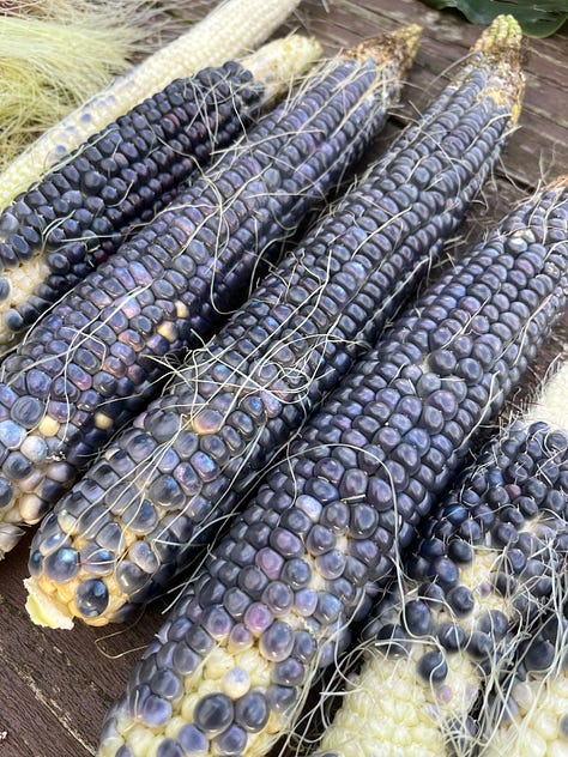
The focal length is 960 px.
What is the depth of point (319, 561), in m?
0.20
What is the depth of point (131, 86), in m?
0.29
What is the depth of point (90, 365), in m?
0.23
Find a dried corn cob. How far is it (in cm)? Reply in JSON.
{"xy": [267, 365], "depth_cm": 22.3}
